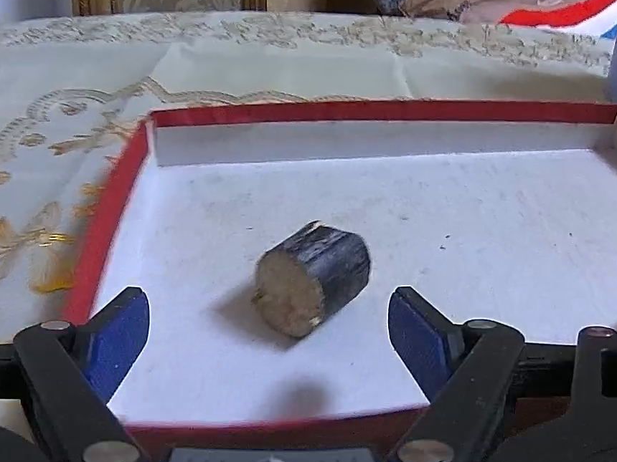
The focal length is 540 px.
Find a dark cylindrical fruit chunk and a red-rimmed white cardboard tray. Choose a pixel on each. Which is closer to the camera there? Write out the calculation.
Dark cylindrical fruit chunk: at (316, 268), depth ≈ 18.7 cm
Red-rimmed white cardboard tray: at (531, 217), depth ≈ 26.3 cm
Compare the depths: 18.7 < 26.3
Closer: dark cylindrical fruit chunk
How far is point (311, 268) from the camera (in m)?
0.186
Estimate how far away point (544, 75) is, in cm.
46.5
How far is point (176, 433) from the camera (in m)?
0.129
